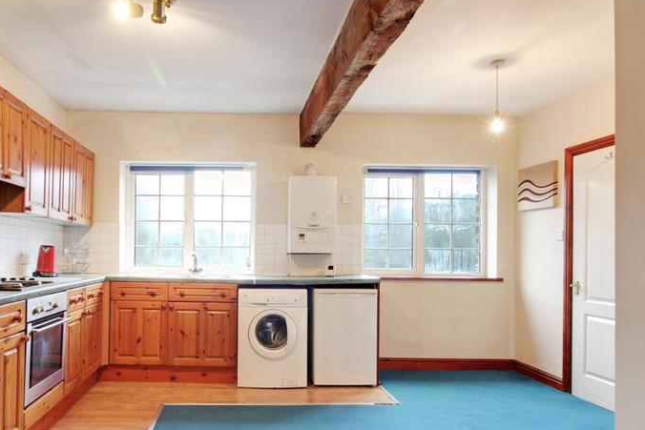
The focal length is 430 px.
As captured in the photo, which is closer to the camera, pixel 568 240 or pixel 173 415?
pixel 173 415

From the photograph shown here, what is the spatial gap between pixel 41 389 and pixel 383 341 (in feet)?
10.1

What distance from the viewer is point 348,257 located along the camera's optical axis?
434cm

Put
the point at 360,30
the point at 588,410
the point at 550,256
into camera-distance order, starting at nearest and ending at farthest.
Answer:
the point at 360,30, the point at 588,410, the point at 550,256

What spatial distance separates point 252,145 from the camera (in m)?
4.25

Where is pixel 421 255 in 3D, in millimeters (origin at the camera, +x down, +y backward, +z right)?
(432, -4568, 979)

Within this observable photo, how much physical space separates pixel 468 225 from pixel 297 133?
79.6 inches

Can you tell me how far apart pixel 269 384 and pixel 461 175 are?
2904mm

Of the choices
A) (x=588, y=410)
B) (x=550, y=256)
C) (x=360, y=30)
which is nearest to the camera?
(x=360, y=30)

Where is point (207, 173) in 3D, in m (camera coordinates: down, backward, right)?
(-0.42, -4.26, -1.19)

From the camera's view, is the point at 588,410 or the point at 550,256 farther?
the point at 550,256

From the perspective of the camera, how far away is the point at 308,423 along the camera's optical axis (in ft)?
8.97

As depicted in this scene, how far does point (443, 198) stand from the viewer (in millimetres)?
4704

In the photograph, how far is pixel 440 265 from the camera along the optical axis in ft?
15.1

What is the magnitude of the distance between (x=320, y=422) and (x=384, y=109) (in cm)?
294

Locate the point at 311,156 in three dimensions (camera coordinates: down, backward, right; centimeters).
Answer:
(-57, -434, -14)

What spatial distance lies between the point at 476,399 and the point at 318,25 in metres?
2.98

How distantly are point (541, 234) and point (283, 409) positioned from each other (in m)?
2.87

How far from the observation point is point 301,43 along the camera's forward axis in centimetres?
293

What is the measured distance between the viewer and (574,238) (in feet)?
12.9

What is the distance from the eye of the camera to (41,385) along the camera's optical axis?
7.14 feet

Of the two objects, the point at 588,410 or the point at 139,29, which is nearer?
the point at 139,29

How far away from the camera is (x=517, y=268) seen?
14.9ft
